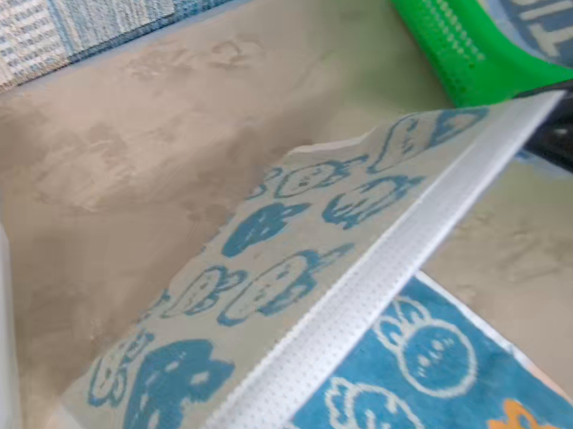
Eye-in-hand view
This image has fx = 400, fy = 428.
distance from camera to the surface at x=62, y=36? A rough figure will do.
41 cm.
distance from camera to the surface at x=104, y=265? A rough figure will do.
31 cm.
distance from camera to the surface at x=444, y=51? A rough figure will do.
39 cm.
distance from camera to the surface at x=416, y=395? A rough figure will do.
30 cm.
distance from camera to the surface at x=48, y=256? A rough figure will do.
31 cm.
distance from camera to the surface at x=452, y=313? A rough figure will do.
33 cm.
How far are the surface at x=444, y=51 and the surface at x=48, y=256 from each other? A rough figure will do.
36 cm.
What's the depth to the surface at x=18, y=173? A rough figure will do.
34 cm.
